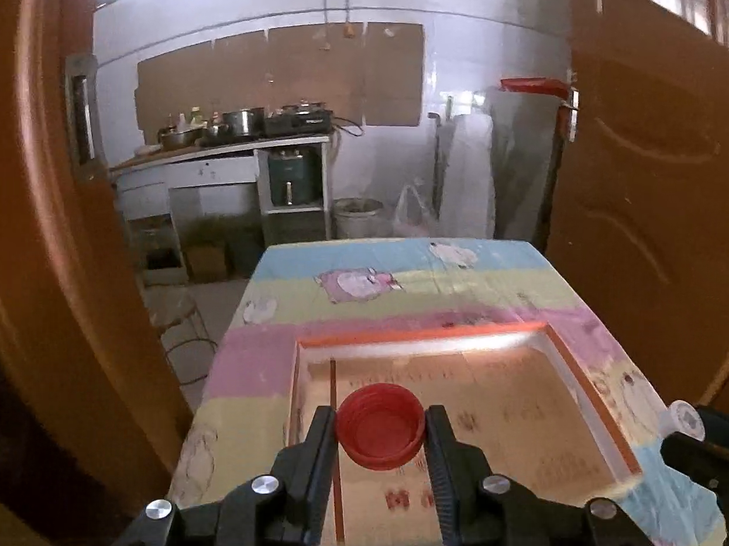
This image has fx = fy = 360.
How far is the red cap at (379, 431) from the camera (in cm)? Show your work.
Physical span ≈ 3.0 cm
Edge pixels: (378, 470), (382, 382)
Span in pixels = √((382 − 378)² + (470 − 382)²) = 88 px
Distance from the camera = focal length × physical span / span in pixels = 360 × 3.0 / 88 = 12.3 cm
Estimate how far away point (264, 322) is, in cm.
46.2
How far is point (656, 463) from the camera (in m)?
0.270
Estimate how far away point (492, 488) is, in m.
0.072
